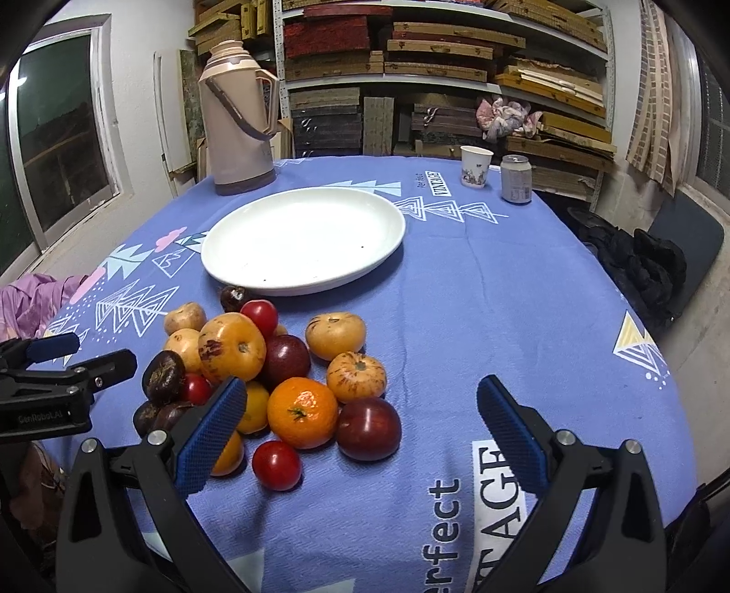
1. Depth reading at the spot at column 293, row 387 (metres)?
That's 0.160 m.
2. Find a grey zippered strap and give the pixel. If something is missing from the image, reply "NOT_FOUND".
NOT_FOUND
3. Find the tabletop and give the pixel. If something is missing from the image, reply "NOT_FOUND".
column 501, row 296
4. At which pixel can you see a white plate, and how far away, in metres? If something is missing from the image, reply "NOT_FOUND".
column 255, row 273, 0.302 m
5. Identify whichever of the spot at column 585, row 174 and the spot at column 487, row 348 lies farther from the camera.
The spot at column 585, row 174 is further.
